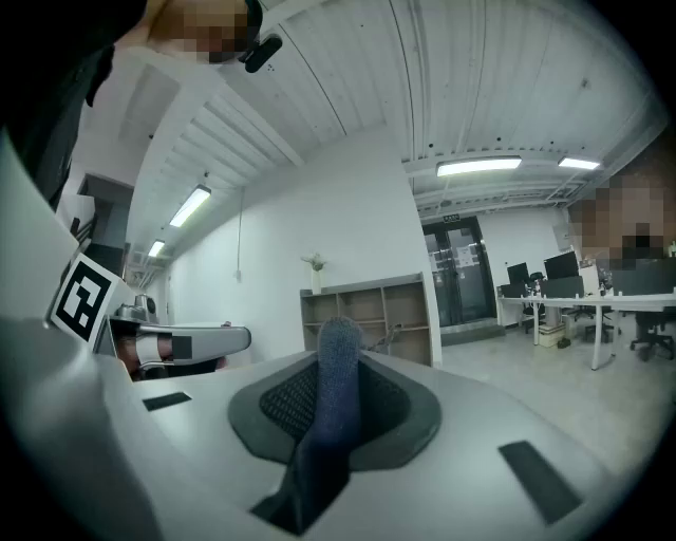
| the shelf seen at column 370, row 314 depth (from camera) | 1.1 m |
| distance from camera to point column 469, row 224 | 2.9 m |
| point column 261, row 176 compared to the dark blue cloth seen at column 336, row 407, nearer | The dark blue cloth seen at column 336, row 407 |
| depth separation point column 361, row 393 to point column 323, row 209 | 1.2 m |
| depth excess of point column 459, row 362 over point column 320, row 208 | 0.6 m |
| point column 435, row 238 camera distance | 3.2 m |
| range point column 320, row 208 to the shelf seen at column 370, row 314 | 1.0 m |
